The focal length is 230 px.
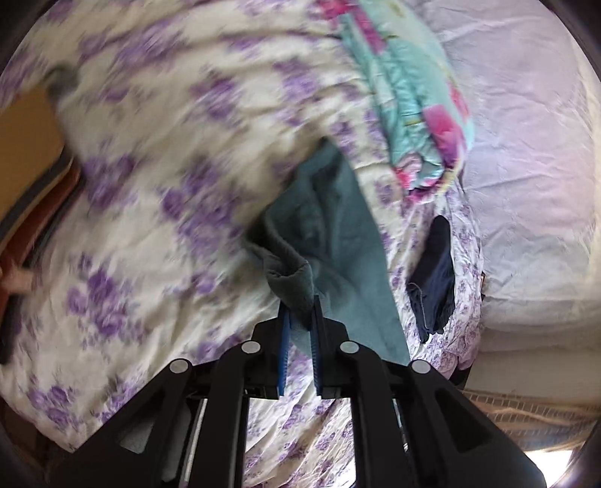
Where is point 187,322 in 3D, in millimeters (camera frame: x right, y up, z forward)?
(-79, -54, 146)

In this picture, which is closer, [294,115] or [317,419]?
[294,115]

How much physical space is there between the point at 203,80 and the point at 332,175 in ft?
0.501

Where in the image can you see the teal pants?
(338, 233)

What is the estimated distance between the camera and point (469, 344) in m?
0.772

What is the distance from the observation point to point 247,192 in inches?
6.94

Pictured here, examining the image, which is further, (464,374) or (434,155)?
(464,374)

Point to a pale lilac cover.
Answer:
[526, 150]

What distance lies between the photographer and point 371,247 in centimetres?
27.1

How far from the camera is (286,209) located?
196mm

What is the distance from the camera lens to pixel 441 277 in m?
0.499

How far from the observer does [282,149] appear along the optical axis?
0.195 m

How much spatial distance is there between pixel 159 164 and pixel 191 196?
32 millimetres

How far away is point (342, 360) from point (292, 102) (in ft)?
0.713

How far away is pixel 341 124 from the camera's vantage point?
0.801ft

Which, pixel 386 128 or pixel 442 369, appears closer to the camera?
pixel 386 128

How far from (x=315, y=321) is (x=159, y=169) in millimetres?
130

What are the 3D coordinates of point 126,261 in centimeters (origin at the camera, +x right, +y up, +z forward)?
(-10.6, -0.9, 11.3)

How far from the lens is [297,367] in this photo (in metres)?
0.211
